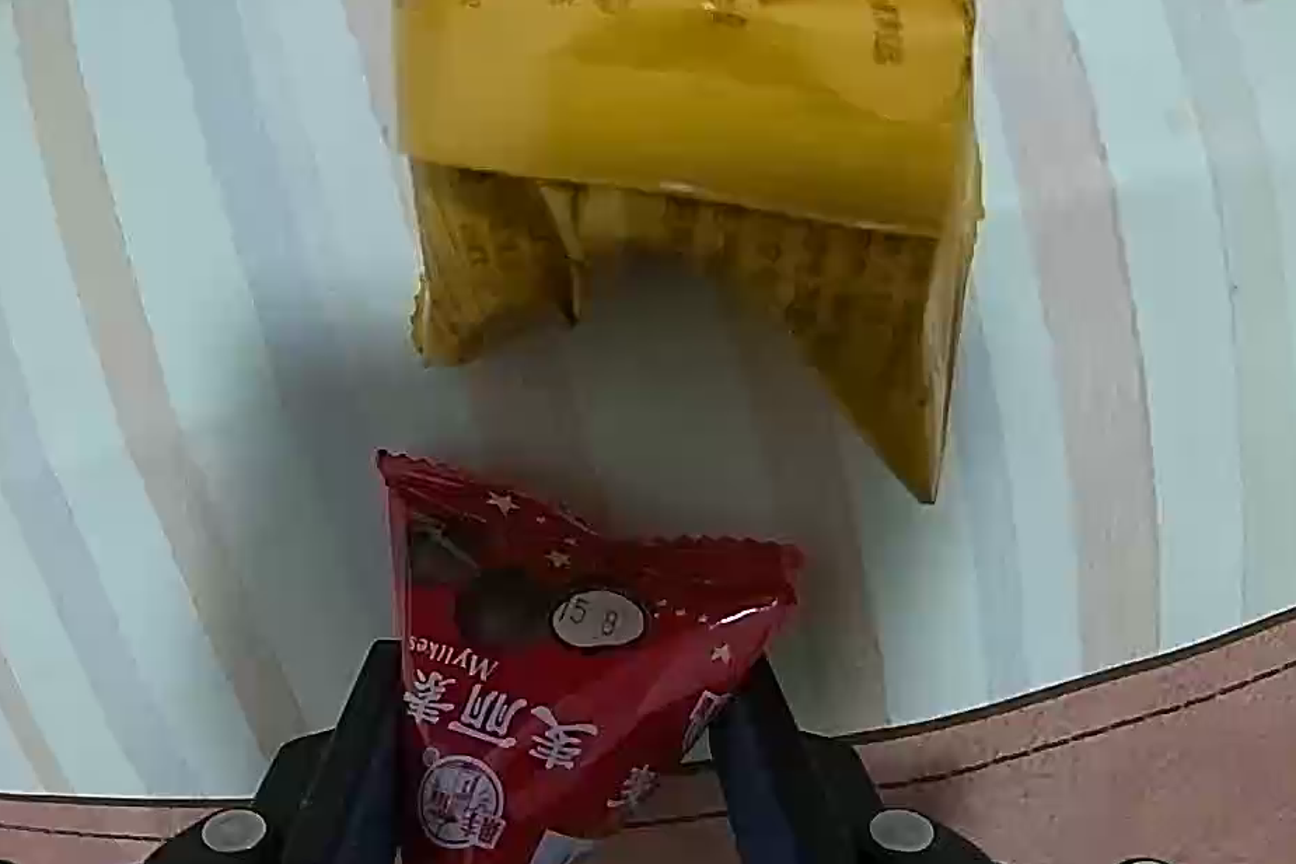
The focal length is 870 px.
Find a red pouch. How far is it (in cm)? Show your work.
Pixel: (566, 658)
Edges: (403, 699), (742, 679)
Span in the image = √((742 − 403)² + (699 − 679)²) = 340 px
Real span ≈ 4.2 cm
Distance = focal length × real span / span in the image = 870 × 4.2 / 340 = 10.7 cm
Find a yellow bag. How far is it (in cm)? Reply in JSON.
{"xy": [659, 39], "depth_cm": 6.8}
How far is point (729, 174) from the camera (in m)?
0.071
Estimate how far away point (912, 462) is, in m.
0.094
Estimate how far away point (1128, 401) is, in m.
0.107
